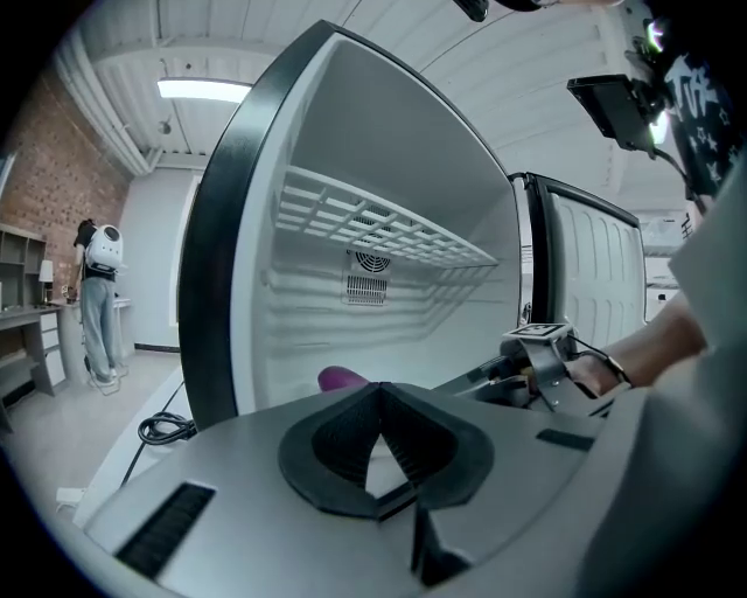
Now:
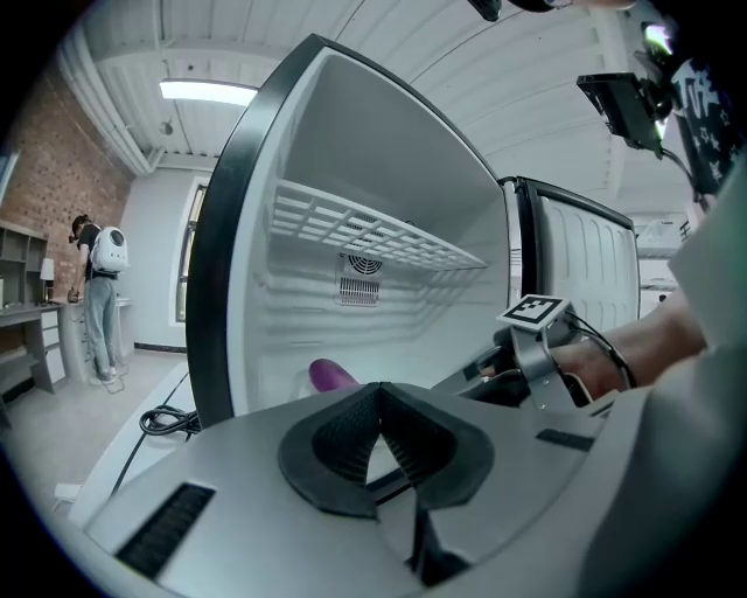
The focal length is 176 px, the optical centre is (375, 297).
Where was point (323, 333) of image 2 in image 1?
[330, 334]
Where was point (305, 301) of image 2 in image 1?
[311, 301]
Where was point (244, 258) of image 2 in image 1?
[250, 252]
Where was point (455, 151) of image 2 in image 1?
[467, 145]
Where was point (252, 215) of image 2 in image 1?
[260, 202]
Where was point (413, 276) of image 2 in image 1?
[422, 274]
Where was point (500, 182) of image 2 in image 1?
[509, 178]
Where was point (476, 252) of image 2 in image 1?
[488, 249]
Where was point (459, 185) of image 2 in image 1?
[469, 180]
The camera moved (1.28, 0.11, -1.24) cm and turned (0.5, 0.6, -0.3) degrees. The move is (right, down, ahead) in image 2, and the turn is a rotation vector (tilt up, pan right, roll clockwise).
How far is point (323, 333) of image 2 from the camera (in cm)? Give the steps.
In image 1: (330, 334)
Lens distortion: small
Corrected for the turn = (330, 334) rotated by (-0.5, -0.6, 0.3) degrees = (328, 335)
Shift in x = 328 − 323 = 5 px, too small to triangulate
Depth by eye ≈ 31.7 cm
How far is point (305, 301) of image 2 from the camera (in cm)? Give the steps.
In image 1: (311, 301)
Lens distortion: small
Corrected for the turn = (311, 301) rotated by (-0.5, -0.6, 0.3) degrees = (309, 302)
Shift in x = 309 − 305 = 4 px, too small to triangulate
Depth by eye ≈ 29.5 cm
